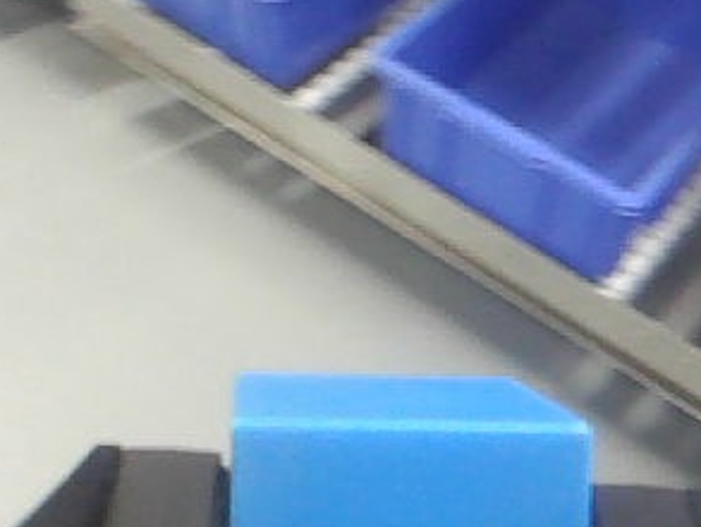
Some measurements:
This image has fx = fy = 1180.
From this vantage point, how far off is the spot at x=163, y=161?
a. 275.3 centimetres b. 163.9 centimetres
b
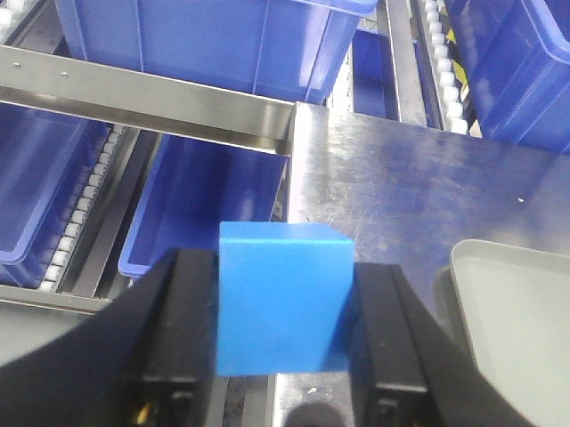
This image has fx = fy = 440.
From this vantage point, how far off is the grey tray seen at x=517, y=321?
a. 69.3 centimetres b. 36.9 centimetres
b
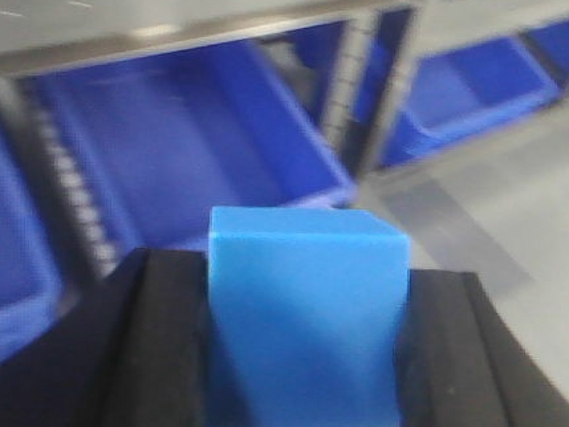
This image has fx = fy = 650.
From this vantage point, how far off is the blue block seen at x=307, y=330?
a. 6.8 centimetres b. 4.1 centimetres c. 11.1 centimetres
c
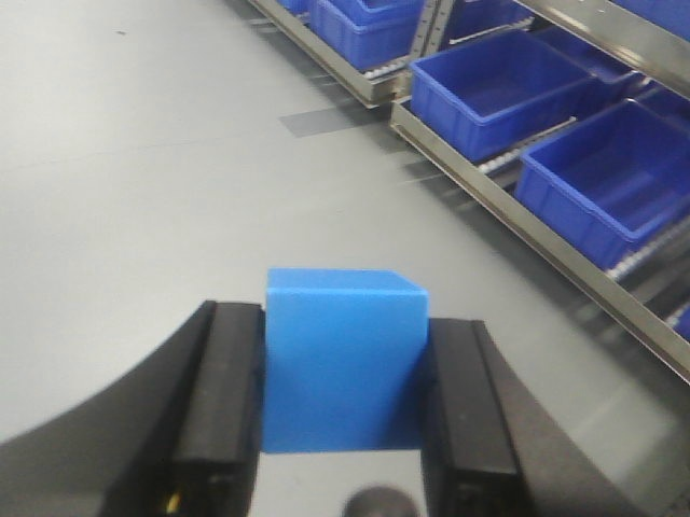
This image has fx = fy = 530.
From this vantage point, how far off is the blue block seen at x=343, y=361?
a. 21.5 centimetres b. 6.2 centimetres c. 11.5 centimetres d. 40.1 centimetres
c
